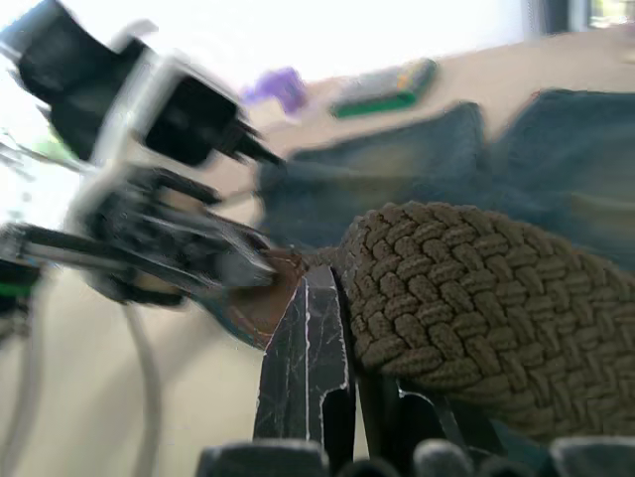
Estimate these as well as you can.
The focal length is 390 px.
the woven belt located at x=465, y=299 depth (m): 0.067
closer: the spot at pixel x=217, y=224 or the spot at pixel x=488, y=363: spot at pixel x=488, y=363
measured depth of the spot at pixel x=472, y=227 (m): 0.075
